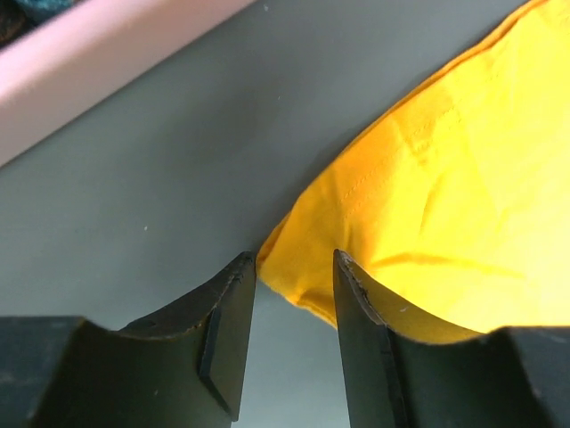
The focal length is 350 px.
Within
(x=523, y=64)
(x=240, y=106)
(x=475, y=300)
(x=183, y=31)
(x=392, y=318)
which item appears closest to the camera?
(x=392, y=318)

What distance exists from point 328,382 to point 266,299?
0.195ft

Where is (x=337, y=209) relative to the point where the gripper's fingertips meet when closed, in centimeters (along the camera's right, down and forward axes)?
(2.0, -2.2, 0.4)

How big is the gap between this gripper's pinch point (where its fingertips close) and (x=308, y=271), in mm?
12

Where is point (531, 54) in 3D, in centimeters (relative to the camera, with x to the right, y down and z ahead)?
(11.2, -7.4, 16.0)

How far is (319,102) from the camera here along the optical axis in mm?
144

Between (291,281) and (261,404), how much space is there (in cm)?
6.7

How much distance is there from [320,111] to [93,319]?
12.6cm

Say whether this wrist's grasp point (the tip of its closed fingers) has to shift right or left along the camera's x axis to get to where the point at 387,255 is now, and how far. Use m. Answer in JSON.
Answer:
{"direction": "right", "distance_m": 0.045}

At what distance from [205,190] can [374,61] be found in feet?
0.29

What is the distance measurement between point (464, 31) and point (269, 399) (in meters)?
0.20

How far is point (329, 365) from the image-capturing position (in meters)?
0.17

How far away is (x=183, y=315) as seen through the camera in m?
0.08

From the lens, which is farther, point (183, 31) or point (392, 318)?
point (183, 31)

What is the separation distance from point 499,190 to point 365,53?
0.315 feet

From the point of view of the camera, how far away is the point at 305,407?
0.582ft

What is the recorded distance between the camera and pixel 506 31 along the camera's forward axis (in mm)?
156

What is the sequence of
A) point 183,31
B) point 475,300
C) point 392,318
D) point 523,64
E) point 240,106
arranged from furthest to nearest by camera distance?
1. point 475,300
2. point 523,64
3. point 240,106
4. point 183,31
5. point 392,318

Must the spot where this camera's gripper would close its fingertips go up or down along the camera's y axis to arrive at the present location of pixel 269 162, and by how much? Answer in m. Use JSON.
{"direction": "up", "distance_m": 0.041}

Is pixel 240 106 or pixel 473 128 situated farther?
pixel 473 128

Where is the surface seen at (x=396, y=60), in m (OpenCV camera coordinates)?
(0.046, -0.066, 0.148)

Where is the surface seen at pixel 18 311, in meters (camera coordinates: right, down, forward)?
(-0.105, 0.037, 0.133)

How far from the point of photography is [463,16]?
15.1 cm

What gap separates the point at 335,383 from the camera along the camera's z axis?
0.18 metres

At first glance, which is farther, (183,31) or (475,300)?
(475,300)

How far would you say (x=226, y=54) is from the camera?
0.13 metres

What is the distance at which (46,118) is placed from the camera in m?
0.11
